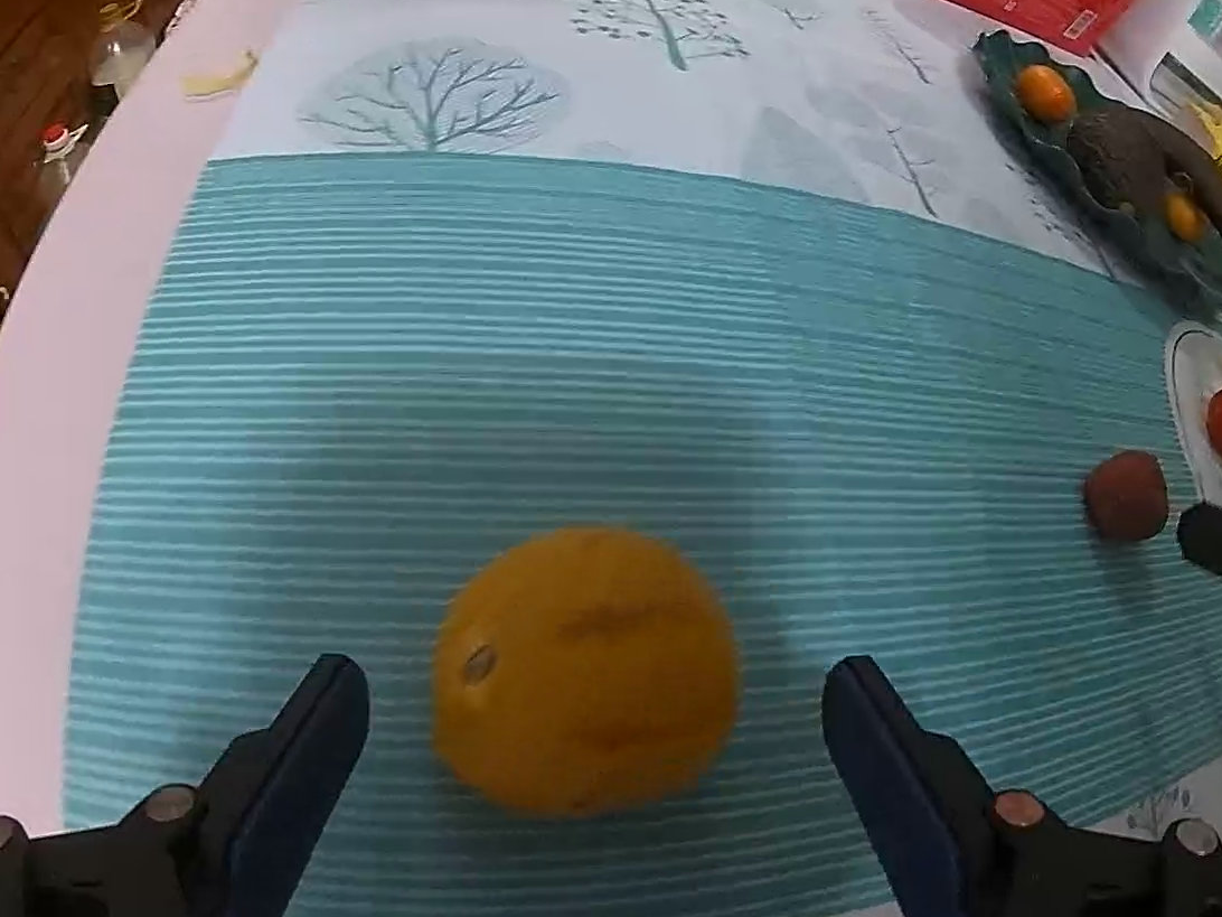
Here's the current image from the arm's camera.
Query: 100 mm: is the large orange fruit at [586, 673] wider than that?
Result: No
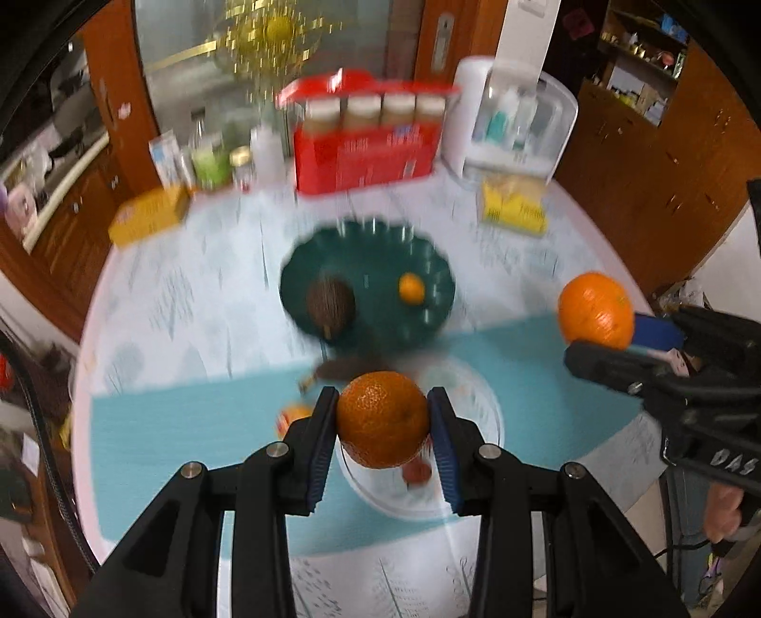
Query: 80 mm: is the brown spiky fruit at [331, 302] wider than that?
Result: No
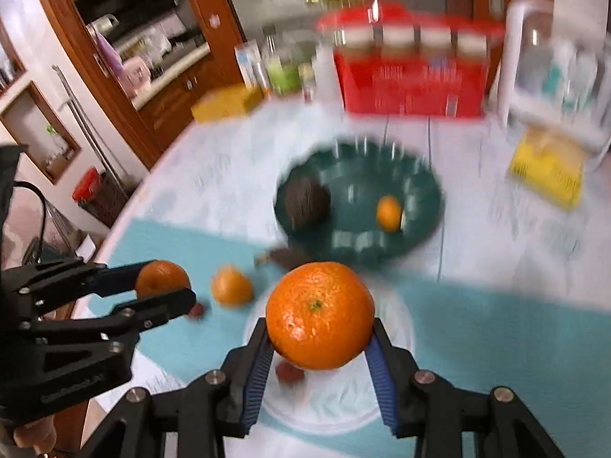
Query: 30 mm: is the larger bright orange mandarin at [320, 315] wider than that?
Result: Yes
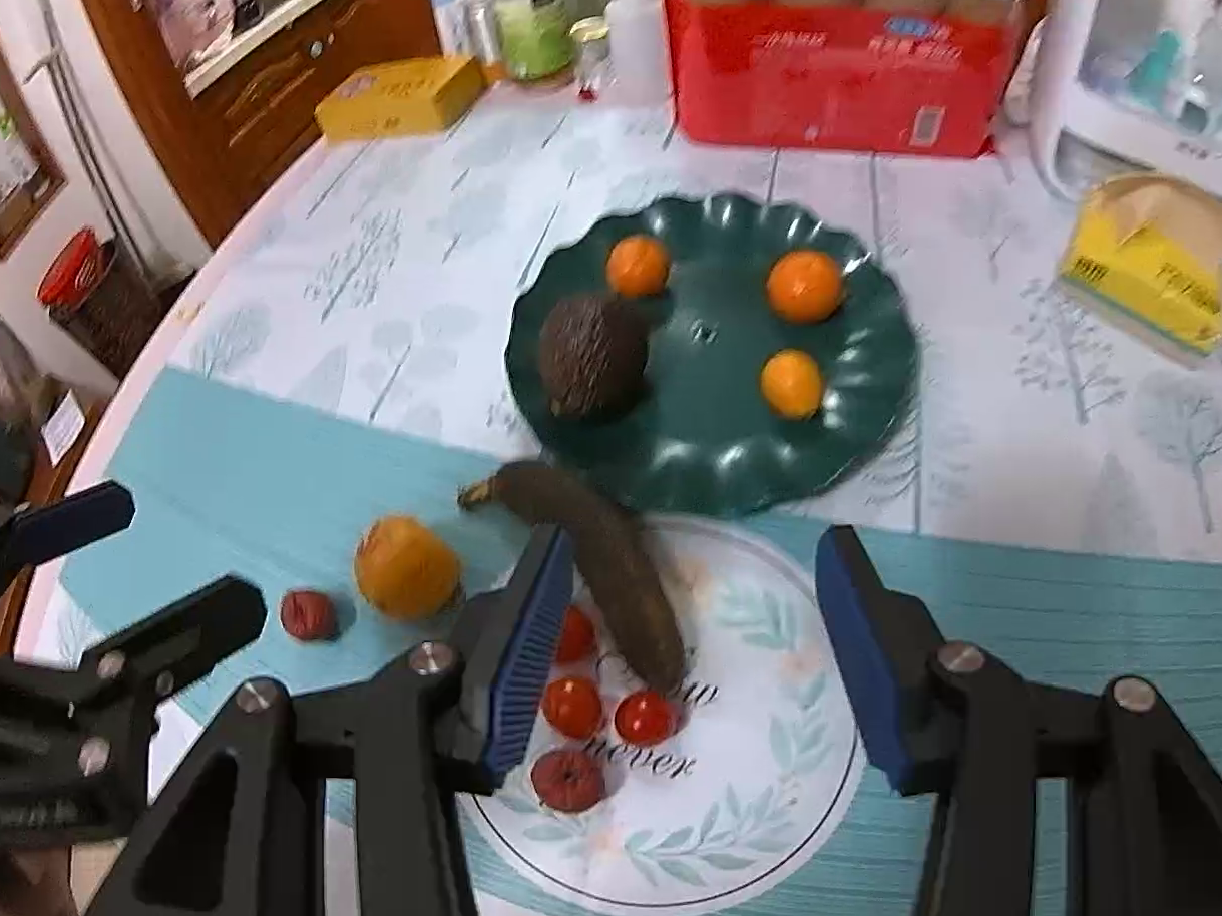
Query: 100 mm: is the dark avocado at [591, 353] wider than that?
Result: No
